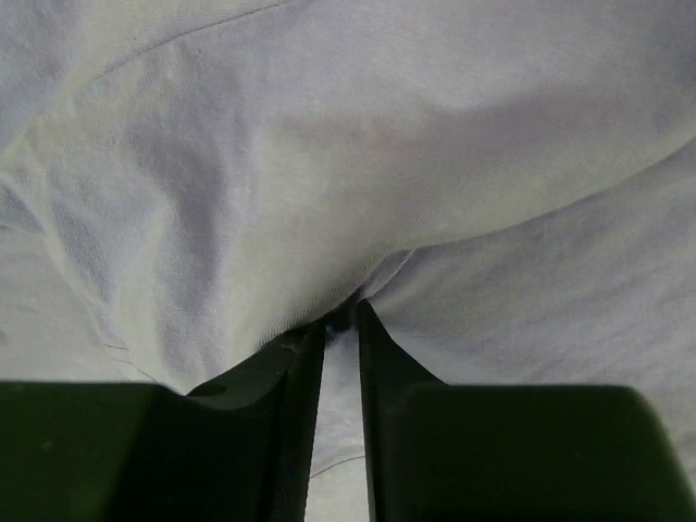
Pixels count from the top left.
Tell me if the lavender cloth at pixel (326,141) is beyond 5 cm from the camera. Yes or no? Not visible? Then just say "null".
Answer:
Yes
I'd like the distance from the camera to the point at (140,101). Use a full sentence.
Answer:
The range from the camera to the point at (140,101) is 13.1 cm.
